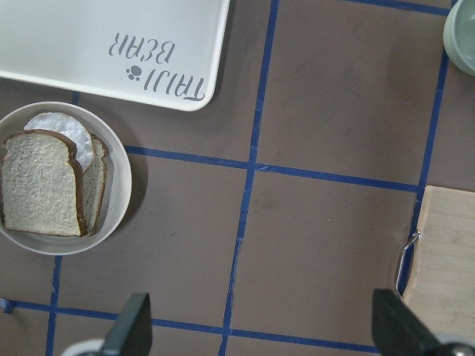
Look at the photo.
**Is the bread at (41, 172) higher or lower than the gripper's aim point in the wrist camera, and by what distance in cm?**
2.0 centimetres up.

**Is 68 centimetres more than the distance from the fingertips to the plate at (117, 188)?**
Yes.

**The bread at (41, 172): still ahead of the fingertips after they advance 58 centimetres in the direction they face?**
No.

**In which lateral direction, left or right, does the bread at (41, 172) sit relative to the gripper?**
Left.

